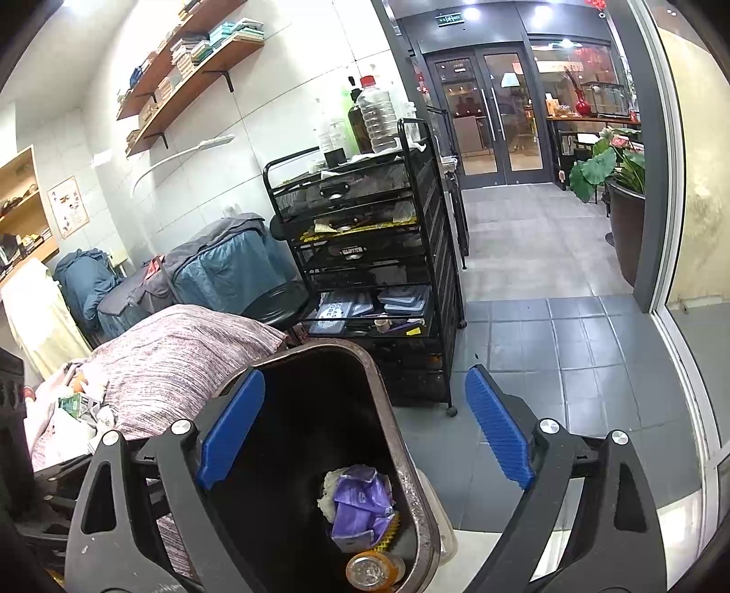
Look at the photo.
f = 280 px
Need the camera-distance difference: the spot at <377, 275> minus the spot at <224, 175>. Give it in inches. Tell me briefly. Looks like -22.1 inches.
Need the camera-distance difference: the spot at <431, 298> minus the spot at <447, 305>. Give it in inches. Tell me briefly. Looks like -4.8 inches.
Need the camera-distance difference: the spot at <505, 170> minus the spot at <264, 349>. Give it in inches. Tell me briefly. Looks like 113.2 inches.
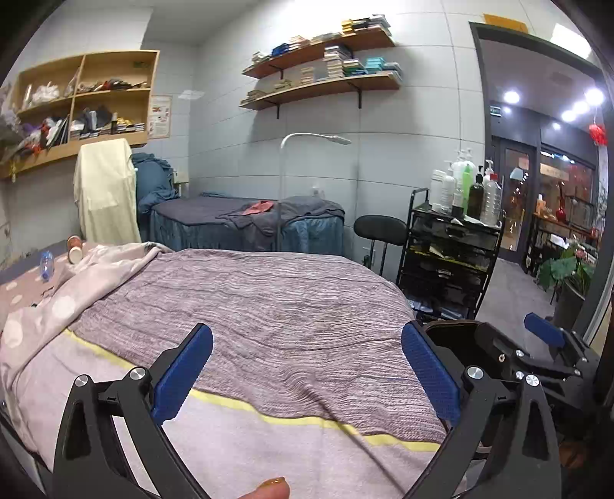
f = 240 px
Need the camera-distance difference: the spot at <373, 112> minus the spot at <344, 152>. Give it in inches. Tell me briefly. Looks like -7.9 inches.
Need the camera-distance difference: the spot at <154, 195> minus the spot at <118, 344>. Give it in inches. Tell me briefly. Looks like 62.7 inches.
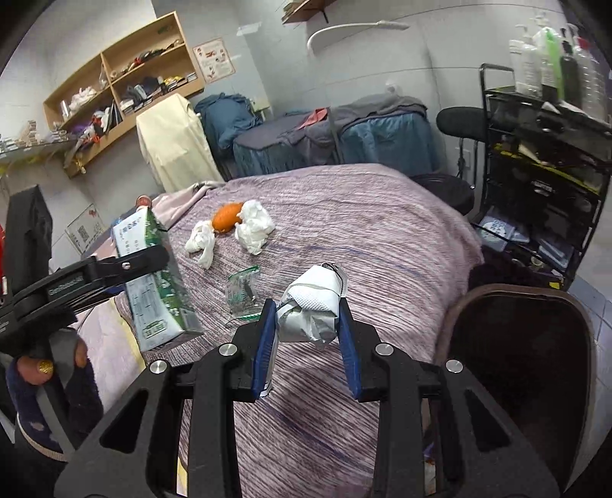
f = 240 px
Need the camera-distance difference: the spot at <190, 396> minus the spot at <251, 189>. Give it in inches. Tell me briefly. Looks like -18.0 inches.
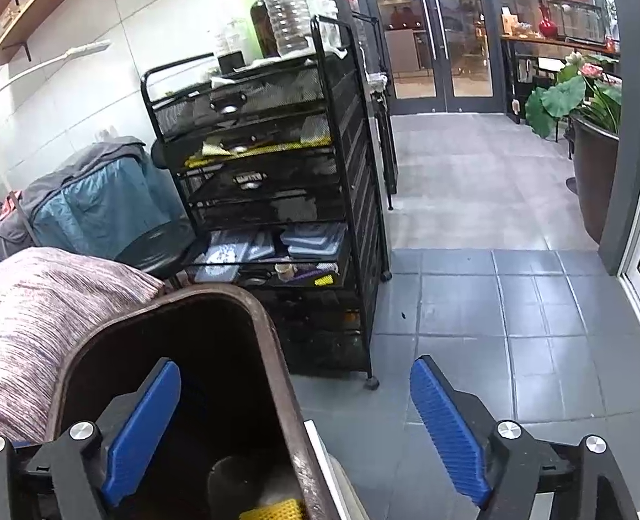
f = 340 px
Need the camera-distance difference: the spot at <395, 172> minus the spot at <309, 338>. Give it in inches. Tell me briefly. Looks like 49.1 inches.
